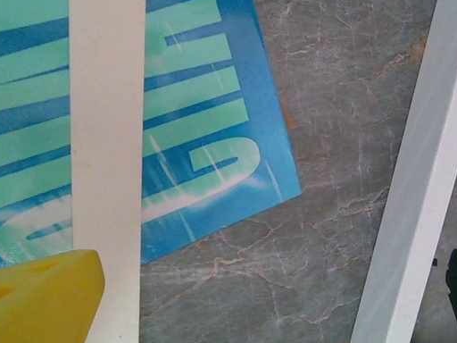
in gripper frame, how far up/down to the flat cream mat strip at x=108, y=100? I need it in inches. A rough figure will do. up: 1 inch
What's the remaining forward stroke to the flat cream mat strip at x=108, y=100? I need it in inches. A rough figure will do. 2 inches
